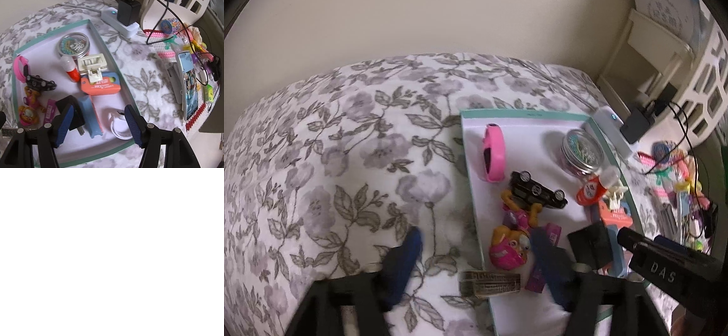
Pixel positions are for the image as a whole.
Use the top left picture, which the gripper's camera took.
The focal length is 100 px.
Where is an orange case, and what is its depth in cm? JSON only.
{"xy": [100, 85], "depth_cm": 17.5}
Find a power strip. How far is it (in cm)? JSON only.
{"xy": [125, 28], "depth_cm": 22.7}
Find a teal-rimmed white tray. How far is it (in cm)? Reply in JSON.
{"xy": [107, 56], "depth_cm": 20.7}
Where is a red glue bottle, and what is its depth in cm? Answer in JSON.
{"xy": [72, 70], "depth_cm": 15.1}
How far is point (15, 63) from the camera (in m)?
0.163
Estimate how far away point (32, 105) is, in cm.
15.7
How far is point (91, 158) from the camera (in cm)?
12.9
